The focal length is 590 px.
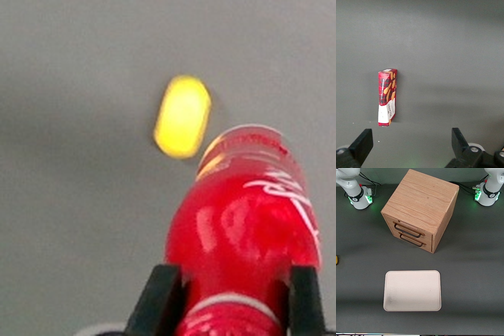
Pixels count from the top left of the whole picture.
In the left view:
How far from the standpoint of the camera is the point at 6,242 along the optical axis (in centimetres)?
68.0

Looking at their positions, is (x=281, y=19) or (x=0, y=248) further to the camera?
(x=0, y=248)

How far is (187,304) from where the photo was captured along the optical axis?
0.464 ft

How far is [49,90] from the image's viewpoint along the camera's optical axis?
63.3 cm

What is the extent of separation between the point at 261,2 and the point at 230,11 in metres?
0.034

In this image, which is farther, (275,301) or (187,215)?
(187,215)

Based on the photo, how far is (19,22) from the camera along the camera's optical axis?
620 mm

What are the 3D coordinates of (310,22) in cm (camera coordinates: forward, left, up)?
(57.6, -14.5, 14.8)

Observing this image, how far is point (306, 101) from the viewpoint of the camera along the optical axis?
0.596 metres

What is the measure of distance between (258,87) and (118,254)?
0.235m

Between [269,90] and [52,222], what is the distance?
10.68 inches

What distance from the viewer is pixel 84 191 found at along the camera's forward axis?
65.4 cm

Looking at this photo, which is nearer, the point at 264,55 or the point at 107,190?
the point at 264,55

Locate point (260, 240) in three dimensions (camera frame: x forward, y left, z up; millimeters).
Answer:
(150, -24, -18)

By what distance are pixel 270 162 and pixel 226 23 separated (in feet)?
1.397

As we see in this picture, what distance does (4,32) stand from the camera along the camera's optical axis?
24.62 inches

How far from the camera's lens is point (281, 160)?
0.658ft
